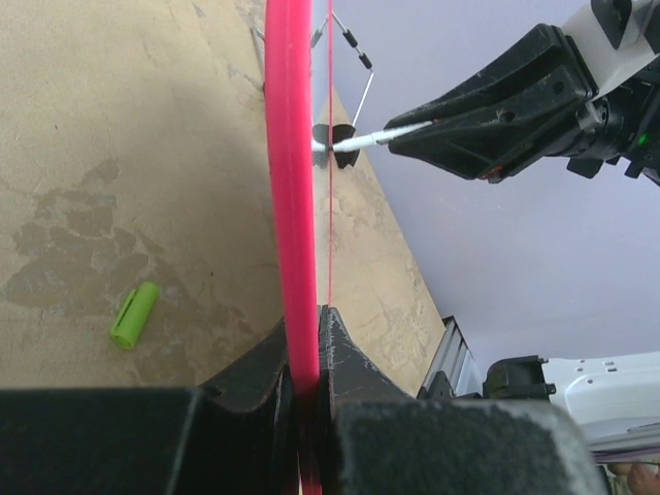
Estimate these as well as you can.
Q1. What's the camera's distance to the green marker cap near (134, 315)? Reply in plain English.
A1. Looks like 0.230m.

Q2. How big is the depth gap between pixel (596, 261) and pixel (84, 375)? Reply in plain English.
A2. Pixel (596, 261) sits 0.462m further back.

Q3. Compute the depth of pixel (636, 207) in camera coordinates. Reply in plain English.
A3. Roughly 0.625m from the viewpoint.

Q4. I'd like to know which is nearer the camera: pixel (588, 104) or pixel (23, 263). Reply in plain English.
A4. Pixel (23, 263).

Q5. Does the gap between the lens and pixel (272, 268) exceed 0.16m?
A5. Yep

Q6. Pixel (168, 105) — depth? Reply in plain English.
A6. I'd estimate 0.335m.

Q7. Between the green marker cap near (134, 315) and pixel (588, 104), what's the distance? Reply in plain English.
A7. About 0.307m.

